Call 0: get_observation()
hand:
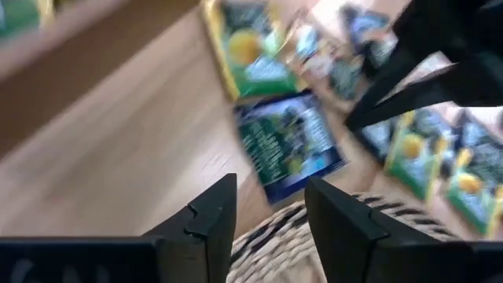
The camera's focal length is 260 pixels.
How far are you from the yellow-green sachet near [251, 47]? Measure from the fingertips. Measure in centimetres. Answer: 11.0 cm
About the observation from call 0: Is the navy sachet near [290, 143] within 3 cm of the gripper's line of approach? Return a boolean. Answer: True
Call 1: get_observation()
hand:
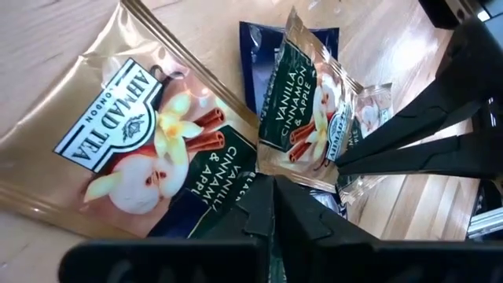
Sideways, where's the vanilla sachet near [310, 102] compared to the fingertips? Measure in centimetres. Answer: 1.5 cm to the right
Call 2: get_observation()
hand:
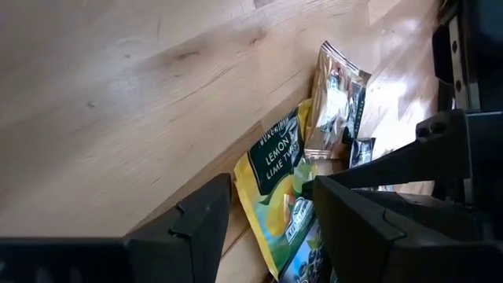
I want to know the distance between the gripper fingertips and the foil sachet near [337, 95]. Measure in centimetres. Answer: 7.2 cm
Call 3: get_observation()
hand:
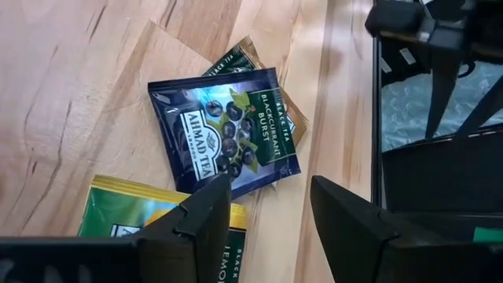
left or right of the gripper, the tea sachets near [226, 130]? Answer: Left
